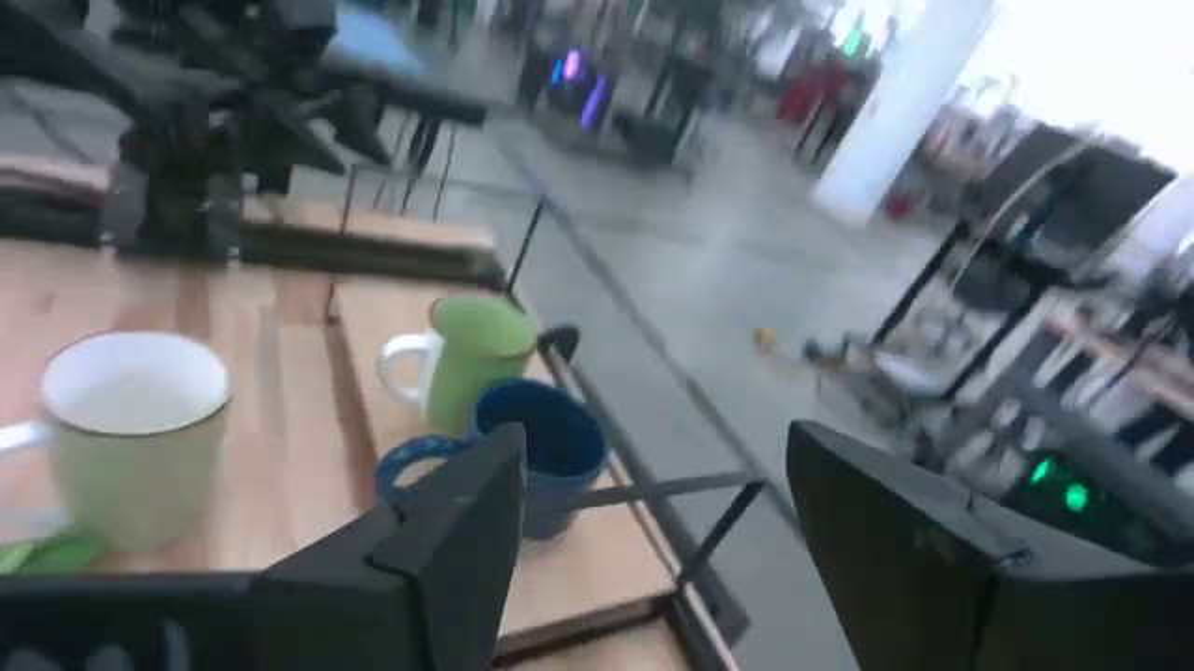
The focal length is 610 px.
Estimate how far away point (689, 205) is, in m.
4.688
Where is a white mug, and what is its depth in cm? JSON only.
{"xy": [135, 383], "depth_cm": 34.9}
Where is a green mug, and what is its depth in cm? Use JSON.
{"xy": [474, 347], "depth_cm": 45.9}
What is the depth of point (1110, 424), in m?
2.531
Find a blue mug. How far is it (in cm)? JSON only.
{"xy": [566, 440], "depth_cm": 47.7}
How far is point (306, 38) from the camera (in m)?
0.499
